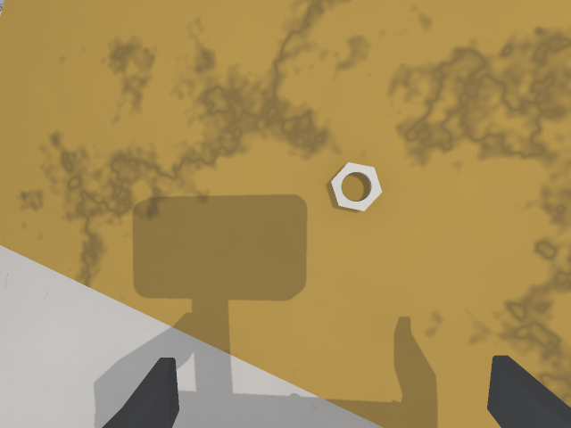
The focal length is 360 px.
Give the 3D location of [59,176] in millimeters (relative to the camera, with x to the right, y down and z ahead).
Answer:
(-120, -20, 190)

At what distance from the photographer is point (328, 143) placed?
165 millimetres

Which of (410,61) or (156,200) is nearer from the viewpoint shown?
(410,61)

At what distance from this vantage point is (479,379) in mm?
162

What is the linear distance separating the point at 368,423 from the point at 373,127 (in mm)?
142

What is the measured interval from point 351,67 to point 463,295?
0.11m

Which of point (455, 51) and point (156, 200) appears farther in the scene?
point (156, 200)

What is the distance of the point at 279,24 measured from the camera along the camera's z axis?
16.5 centimetres

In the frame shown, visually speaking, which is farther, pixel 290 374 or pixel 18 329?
pixel 18 329

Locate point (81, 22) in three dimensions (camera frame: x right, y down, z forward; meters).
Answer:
(-0.103, -0.097, 0.181)

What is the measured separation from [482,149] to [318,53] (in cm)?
8.4

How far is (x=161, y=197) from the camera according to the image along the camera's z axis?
18.1 cm

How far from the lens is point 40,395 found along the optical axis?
204 mm

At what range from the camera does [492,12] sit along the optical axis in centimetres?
15.0

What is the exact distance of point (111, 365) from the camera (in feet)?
0.64

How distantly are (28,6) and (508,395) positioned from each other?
26.3 cm

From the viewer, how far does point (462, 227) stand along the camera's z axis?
0.520 ft
